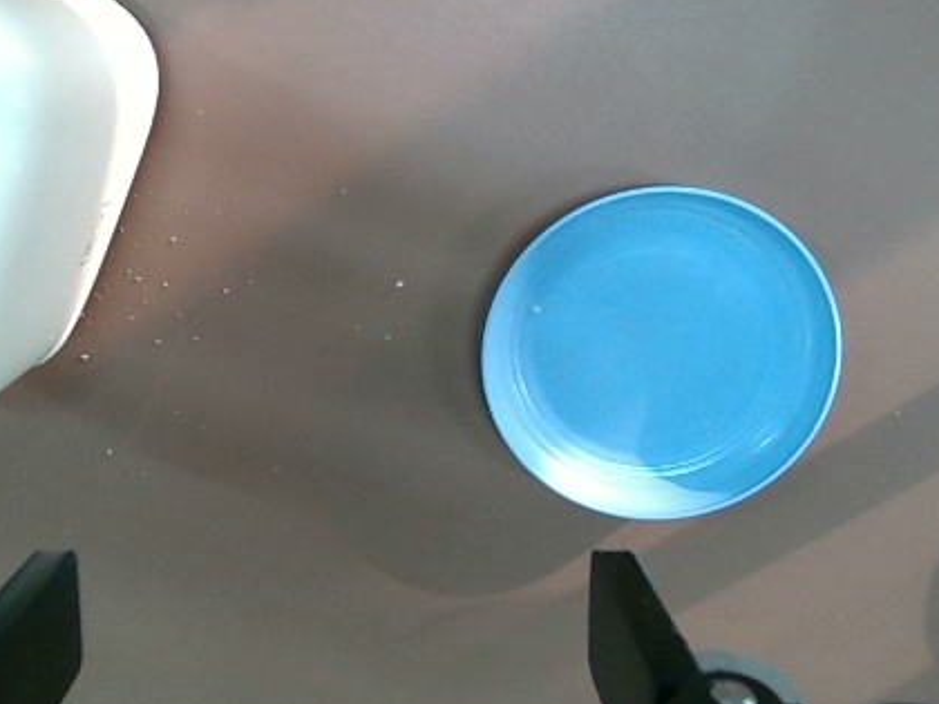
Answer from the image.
Question: For a narrow frame that holds only half the photo, right or left, which half should go in so the blue plate seen at x=665, y=331 is included?
Answer: right

Question: If the camera had to dodge the blue plate seen at x=665, y=331, which way should it dodge, left or right?
Answer: left

